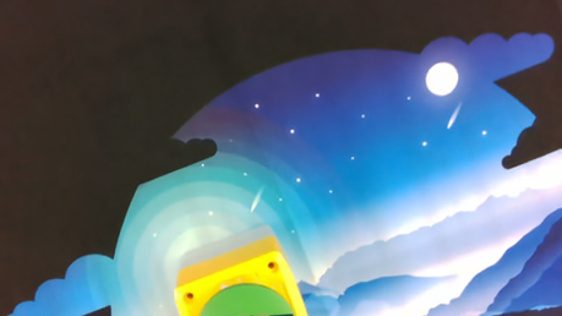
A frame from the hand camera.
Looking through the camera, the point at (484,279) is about 41.6 cm away.
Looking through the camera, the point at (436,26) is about 38.5 cm away.
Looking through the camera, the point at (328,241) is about 39.9 cm away.
